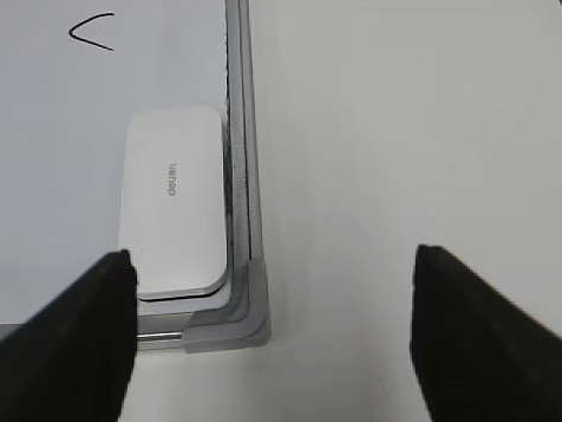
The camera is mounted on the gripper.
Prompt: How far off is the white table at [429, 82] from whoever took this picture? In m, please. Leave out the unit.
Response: 0.442

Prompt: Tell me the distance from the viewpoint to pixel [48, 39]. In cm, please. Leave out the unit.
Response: 45.7

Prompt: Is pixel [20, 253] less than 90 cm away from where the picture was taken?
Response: yes

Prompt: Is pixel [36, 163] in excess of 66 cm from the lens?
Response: no

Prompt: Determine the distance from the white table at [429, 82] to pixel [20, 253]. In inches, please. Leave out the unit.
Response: 12.3

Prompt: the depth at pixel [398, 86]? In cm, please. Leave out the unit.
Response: 43.9

